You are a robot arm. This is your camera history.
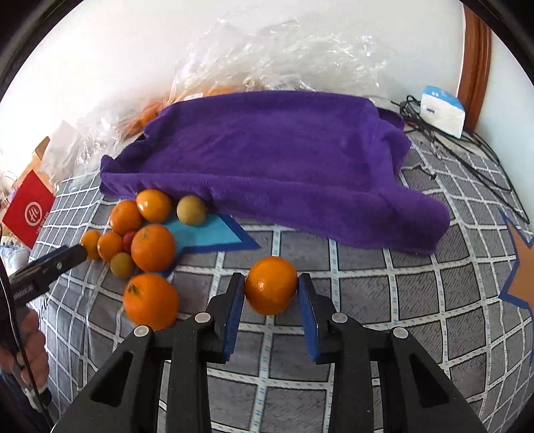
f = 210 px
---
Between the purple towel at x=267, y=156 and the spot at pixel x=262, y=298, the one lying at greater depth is the purple towel at x=267, y=156.
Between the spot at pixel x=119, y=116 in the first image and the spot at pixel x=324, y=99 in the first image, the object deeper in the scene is the spot at pixel x=119, y=116 in the first image.
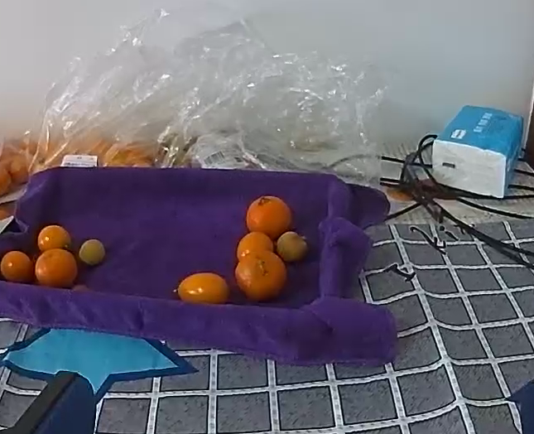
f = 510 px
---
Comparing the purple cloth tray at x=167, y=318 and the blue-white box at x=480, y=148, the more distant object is the blue-white box.
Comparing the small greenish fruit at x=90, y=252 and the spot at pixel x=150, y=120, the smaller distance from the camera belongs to the small greenish fruit at x=90, y=252.
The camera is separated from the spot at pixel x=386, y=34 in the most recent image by 622 millimetres.
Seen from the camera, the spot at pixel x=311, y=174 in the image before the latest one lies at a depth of 188 millimetres.
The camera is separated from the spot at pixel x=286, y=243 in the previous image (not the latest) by 155 millimetres.
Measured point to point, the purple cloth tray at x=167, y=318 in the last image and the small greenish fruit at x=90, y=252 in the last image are 129 millimetres apart.
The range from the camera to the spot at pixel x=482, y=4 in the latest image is 598 millimetres.
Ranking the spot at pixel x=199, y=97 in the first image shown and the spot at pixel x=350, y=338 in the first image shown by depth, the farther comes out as the spot at pixel x=199, y=97 in the first image shown.
